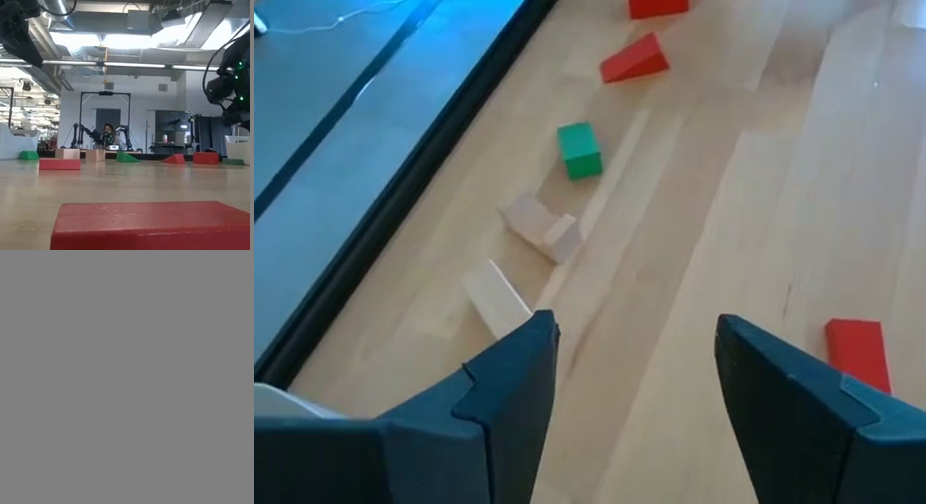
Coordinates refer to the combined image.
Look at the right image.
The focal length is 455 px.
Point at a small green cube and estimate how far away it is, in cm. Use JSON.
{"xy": [579, 150], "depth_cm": 38.4}
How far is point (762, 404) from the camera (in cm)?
8.1
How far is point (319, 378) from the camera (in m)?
0.337
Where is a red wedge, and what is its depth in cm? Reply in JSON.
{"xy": [635, 60], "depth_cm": 44.1}
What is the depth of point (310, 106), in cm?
180.1
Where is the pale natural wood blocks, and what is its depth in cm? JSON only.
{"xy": [540, 227], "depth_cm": 36.4}
